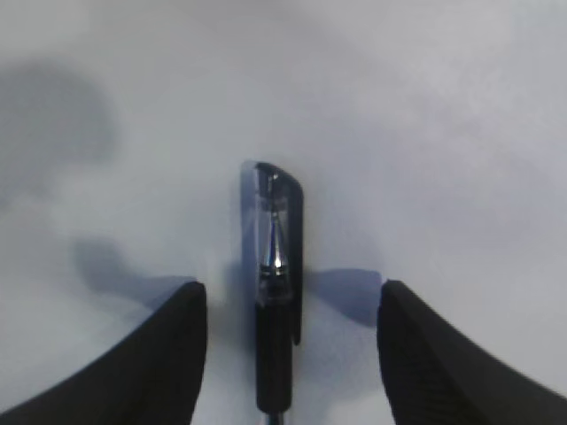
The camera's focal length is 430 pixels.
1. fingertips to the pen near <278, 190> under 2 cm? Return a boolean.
false
